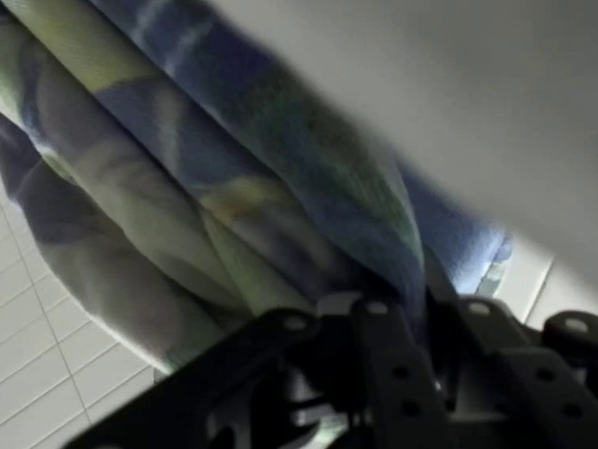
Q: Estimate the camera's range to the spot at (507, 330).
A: 0.121 m.
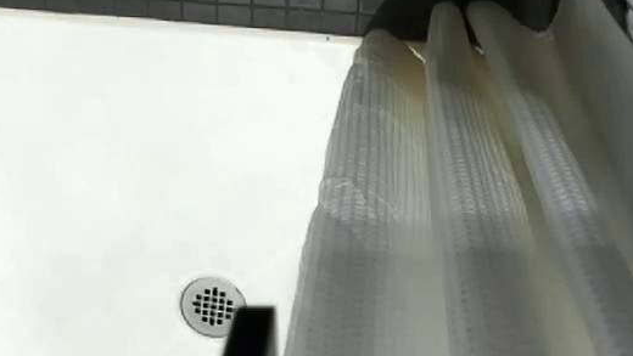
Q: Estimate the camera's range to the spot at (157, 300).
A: 1.551 m.
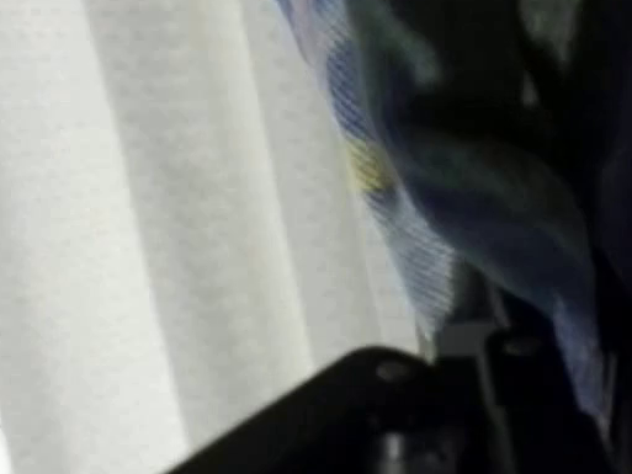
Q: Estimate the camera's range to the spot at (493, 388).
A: 0.117 m.
